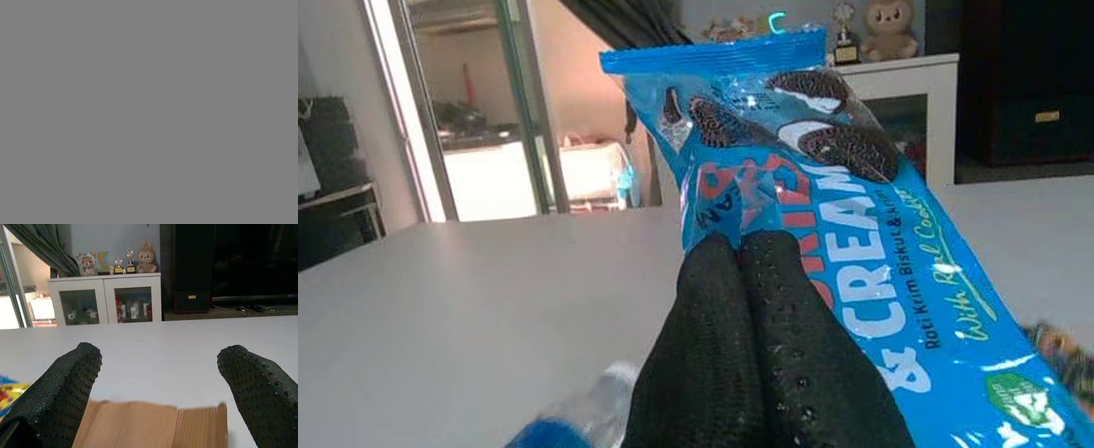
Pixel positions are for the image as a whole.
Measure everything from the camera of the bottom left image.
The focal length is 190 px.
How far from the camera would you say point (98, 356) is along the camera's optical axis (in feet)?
0.336

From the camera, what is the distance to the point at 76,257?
52.27 inches

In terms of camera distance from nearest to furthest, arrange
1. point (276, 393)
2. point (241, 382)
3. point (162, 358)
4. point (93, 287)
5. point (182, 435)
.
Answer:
point (276, 393) < point (241, 382) < point (182, 435) < point (162, 358) < point (93, 287)

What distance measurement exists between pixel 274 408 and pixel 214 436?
0.157 meters

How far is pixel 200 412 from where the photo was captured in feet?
0.741

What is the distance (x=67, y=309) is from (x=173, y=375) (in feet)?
3.302

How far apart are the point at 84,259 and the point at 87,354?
134.7 centimetres

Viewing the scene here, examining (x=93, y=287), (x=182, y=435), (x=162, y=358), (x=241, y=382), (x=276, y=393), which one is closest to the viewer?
(x=276, y=393)

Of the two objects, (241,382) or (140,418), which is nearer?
(241,382)

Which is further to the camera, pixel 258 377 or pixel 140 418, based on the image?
pixel 140 418

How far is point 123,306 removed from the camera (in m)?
1.152

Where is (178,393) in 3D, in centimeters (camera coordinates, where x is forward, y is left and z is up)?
(30.1, -4.8, -9.5)

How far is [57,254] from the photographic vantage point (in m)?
1.303

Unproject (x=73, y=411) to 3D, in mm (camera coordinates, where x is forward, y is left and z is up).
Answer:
(71, 29, -29)

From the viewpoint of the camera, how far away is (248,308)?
1.166m

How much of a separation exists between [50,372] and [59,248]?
1455 millimetres

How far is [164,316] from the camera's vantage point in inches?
45.75

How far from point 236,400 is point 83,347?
78 millimetres

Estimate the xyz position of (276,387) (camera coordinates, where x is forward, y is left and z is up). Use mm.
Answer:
(64, -44, -18)

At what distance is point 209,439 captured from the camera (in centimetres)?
19.4

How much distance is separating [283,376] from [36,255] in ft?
5.181

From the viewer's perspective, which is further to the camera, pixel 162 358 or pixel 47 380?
pixel 162 358

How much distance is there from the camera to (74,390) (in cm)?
7.2
